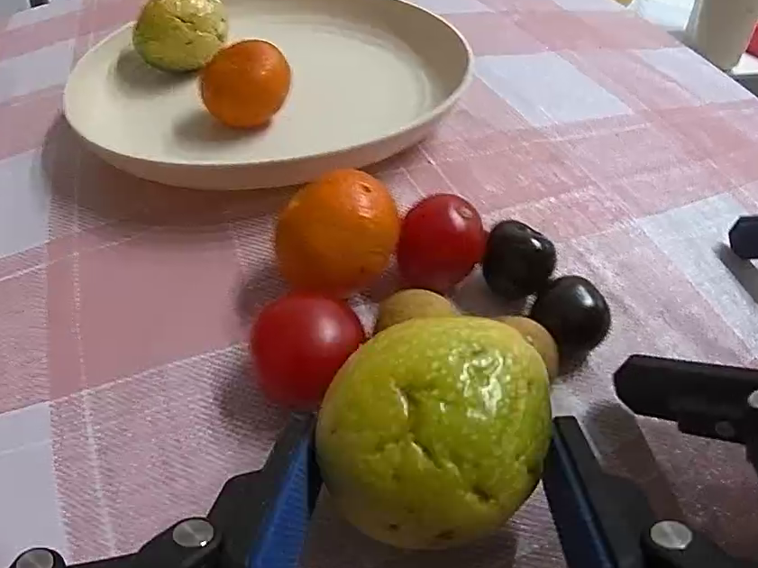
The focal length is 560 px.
Confirm or deny: the green-yellow round fruit at (434, 424) is wider than 4 in. Reply YES or NO.
=> NO
Which is the far one, the orange at (339, 224) or the green-yellow round fruit at (434, 424)? Use a full sentence.
=> Of the orange at (339, 224) and the green-yellow round fruit at (434, 424), the one with the larger depth is the orange.
distance from camera to the cream plate at (379, 69)? Use a full sentence.
=> The cream plate at (379, 69) is at a depth of 11.1 in.
